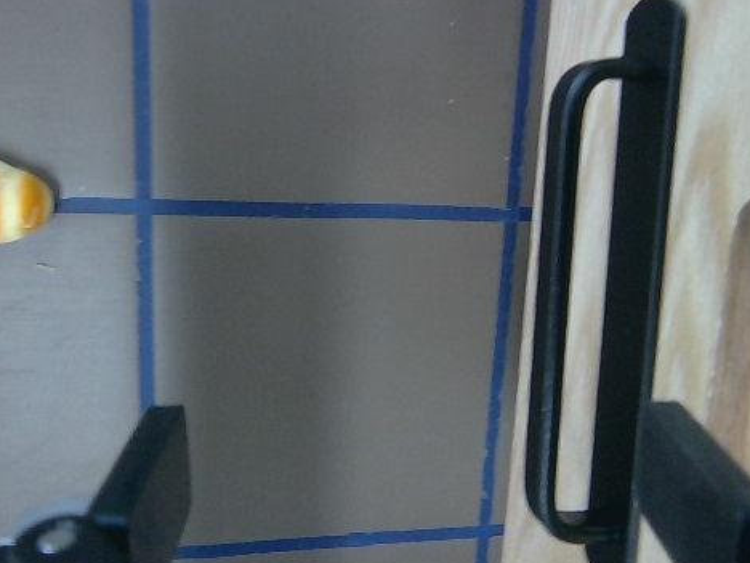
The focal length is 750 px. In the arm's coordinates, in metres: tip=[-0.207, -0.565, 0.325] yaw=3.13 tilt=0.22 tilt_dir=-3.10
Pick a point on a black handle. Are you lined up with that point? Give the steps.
Black handle: pixel (656, 24)
Going straight down, the gripper lands at: (276, 203)
Offset right in the picture ≈ 0.135 m
Offset up in the picture ≈ 0.093 m
Picture right, in the arm's axes = (cos(yaw), sin(yaw)) = (cos(3.13), sin(3.13)) = (-1.000, 0.012)
Picture up, in the arm's axes = (-sin(yaw), cos(yaw)) = (-0.012, -1.000)
Move = offset right × picture right + offset up × picture up = 0.135 × (-1.000, 0.012) + 0.093 × (-0.012, -1.000) = (-0.136, -0.091) m
Goal = tip + move = (-0.207, -0.565) + (-0.136, -0.091) = (-0.343, -0.656) m
Length of the move = √((-0.136)² + (-0.091)²) = 0.164 m
Lined up (within 0.02 m)? 0.164 ≥ 0.02, so no
